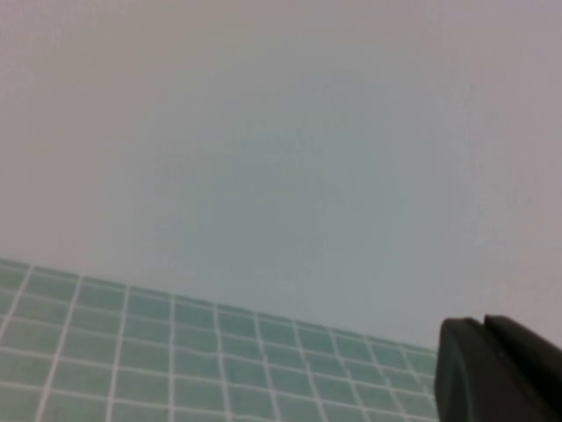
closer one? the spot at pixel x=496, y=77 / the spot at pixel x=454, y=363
spot at pixel x=454, y=363
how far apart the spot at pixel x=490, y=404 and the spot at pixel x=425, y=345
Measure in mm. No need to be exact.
645
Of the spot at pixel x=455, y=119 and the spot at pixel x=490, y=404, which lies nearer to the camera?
spot at pixel x=490, y=404
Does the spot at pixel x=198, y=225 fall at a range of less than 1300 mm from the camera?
yes
